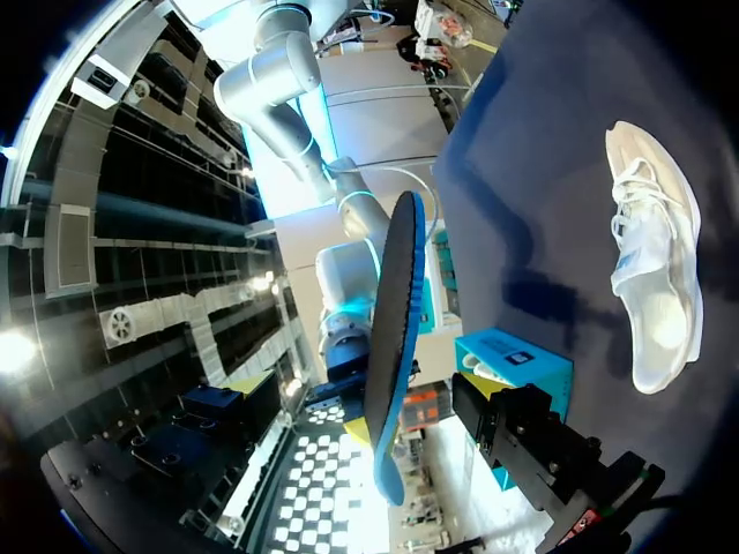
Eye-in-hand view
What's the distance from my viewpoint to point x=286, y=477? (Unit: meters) 5.22 m
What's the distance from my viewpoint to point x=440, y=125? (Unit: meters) 2.02 m
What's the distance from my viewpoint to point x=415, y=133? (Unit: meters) 2.02 m
